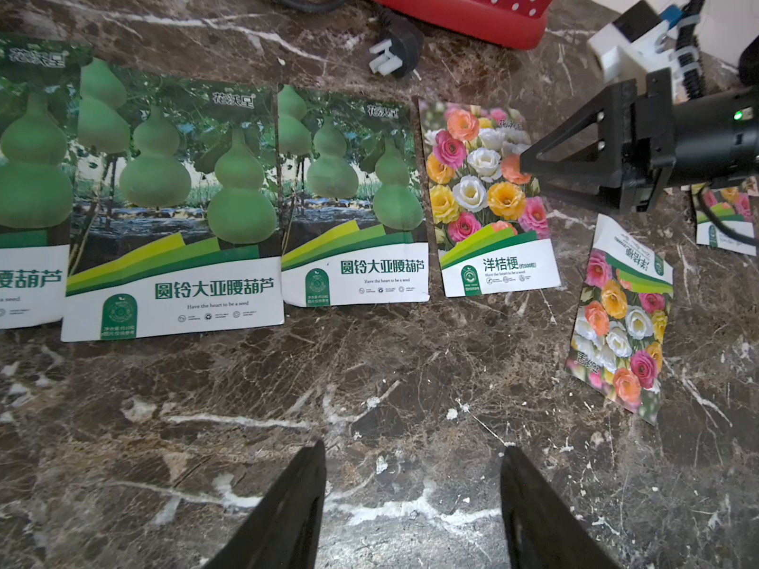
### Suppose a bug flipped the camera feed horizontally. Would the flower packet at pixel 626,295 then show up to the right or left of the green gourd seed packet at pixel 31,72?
left

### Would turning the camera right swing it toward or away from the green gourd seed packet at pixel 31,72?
away from

